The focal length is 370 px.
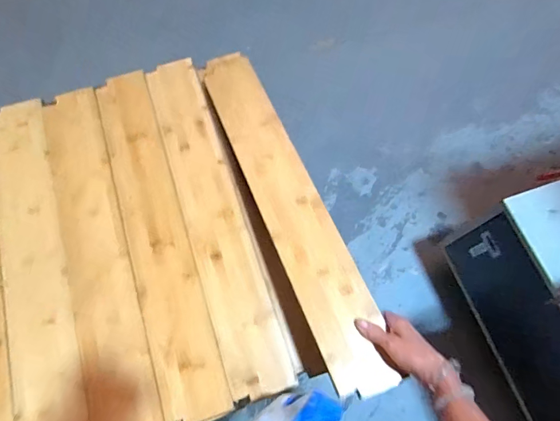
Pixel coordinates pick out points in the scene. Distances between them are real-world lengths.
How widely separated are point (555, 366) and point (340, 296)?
2.577ft

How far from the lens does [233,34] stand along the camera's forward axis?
6.531ft

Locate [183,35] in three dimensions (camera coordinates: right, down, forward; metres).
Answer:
(-0.542, -0.979, 2.072)

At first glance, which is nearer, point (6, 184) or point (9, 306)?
point (9, 306)

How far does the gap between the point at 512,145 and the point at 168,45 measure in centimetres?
186.7

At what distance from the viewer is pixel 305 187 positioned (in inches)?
27.98

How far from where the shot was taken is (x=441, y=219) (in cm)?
152.0

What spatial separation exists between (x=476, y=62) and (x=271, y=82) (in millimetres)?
997

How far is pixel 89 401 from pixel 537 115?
2070 millimetres

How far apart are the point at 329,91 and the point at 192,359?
147.1cm

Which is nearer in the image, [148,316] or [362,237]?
[148,316]

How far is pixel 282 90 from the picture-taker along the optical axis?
6.095ft

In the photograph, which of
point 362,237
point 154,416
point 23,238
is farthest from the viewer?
point 362,237

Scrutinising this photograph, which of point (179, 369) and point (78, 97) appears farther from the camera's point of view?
point (78, 97)

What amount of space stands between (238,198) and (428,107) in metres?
1.357

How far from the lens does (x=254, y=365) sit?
0.649 meters

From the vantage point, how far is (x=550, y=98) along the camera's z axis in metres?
1.758

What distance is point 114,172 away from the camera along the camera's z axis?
770 mm

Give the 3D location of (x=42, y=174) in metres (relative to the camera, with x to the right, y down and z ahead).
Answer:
(-0.494, -0.074, 0.767)

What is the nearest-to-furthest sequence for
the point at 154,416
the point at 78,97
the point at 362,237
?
the point at 154,416
the point at 78,97
the point at 362,237

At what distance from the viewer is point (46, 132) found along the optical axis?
0.807 metres

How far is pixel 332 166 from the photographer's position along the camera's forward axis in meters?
1.594

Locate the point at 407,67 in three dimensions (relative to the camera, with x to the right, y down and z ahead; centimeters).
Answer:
(62.3, -69.6, 179.7)
